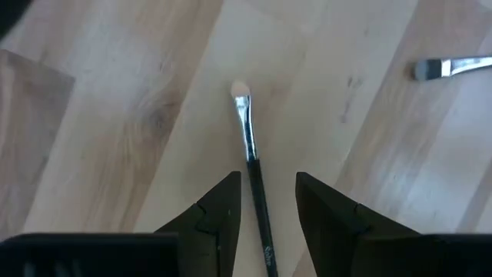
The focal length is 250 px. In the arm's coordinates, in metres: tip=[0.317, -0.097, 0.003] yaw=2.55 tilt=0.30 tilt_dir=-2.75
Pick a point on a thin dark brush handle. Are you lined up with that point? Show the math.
Thin dark brush handle: at (254, 164)
Where the gripper would land: (263, 176)
Offset right in the image ≈ -0.004 m
Offset up in the image ≈ 0.007 m
Image right, in the arm's axes = (cos(yaw), sin(yaw)) = (cos(2.55), sin(2.55)) = (-0.830, 0.558)
Image up, in the arm's axes = (-sin(yaw), cos(yaw)) = (-0.558, -0.830)
Move = offset right · image right + offset up · image up = -0.004 · (-0.830, 0.558) + 0.007 · (-0.558, -0.830) = (-0.001, -0.008) m
New position = tip + move = (0.317, -0.097) + (-0.001, -0.008) = (0.316, -0.105) m
Length of the move = √((-0.001)² + (-0.008)²) = 0.008 m
Lined up (within 0.02 m)? 0.008 < 0.02, so yes
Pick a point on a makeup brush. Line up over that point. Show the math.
Makeup brush: at (240, 91)
Where the gripper would land: (263, 176)
Offset right in the image ≈ -0.011 m
Offset up in the image ≈ 0.042 m
Image right, in the arm's axes = (cos(yaw), sin(yaw)) = (cos(2.55), sin(2.55)) = (-0.830, 0.558)
Image up, in the arm's axes = (-sin(yaw), cos(yaw)) = (-0.558, -0.830)
Move = offset right · image right + offset up · image up = -0.011 · (-0.830, 0.558) + 0.042 · (-0.558, -0.830) = (-0.014, -0.041) m
New position = tip + move = (0.317, -0.097) + (-0.014, -0.041) = (0.303, -0.138) m
Length of the move = √((-0.014)² + (-0.041)²) = 0.043 m
Already lined up (within 0.02 m)? 0.043 ≥ 0.02, so no
